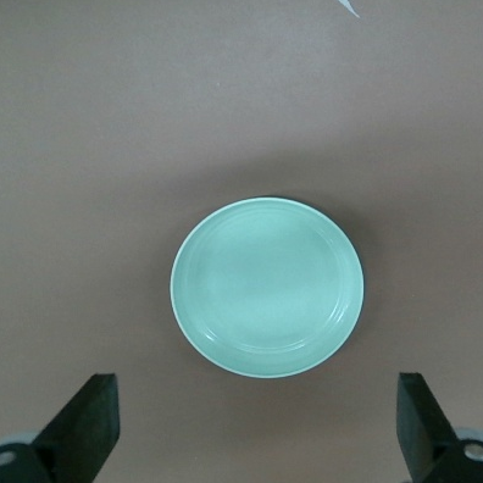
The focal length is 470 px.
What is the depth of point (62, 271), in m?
0.51
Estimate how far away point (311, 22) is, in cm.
45.9
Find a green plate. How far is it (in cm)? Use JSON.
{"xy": [267, 279], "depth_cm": 50.8}
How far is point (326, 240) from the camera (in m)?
0.50
